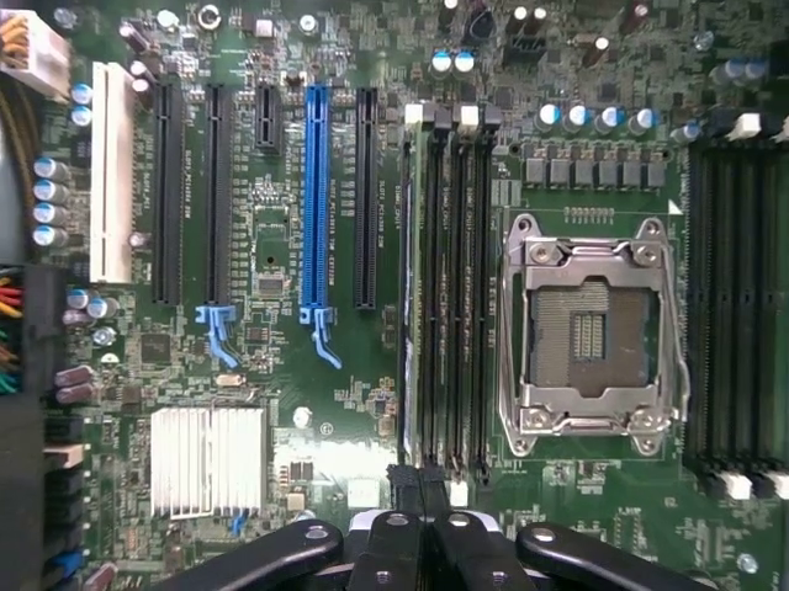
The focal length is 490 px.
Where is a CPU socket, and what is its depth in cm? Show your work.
Pixel: (589, 351)
Edge pixels: (593, 239), (593, 435)
Apparent span = 435 − 239 = 196 px
Actual span ≈ 8.3 cm
Depth = focal length × actual span / apparent span = 490 × 8.3 / 196 = 20.8 cm
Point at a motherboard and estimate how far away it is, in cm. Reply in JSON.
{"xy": [466, 239], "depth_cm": 20.7}
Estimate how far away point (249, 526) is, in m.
0.20
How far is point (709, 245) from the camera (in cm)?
21.0
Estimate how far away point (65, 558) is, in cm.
19.7
